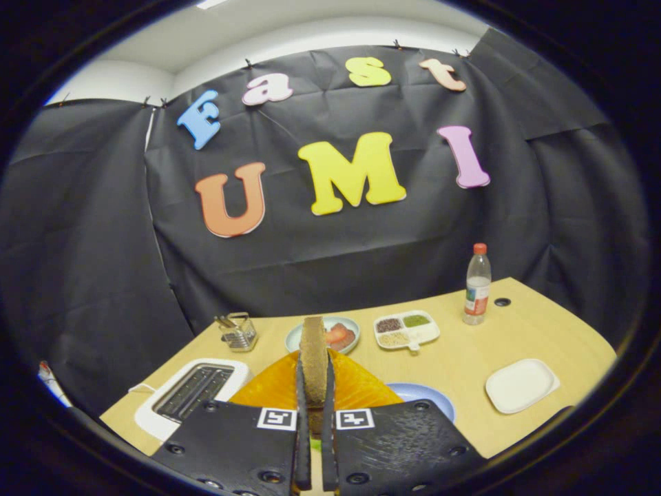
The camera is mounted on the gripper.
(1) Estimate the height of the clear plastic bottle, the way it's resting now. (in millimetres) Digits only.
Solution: 231
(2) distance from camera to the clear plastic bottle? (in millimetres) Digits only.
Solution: 427
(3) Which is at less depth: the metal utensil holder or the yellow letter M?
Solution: metal utensil holder
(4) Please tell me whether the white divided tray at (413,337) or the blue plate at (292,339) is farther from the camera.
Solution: blue plate
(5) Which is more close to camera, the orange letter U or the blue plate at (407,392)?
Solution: blue plate
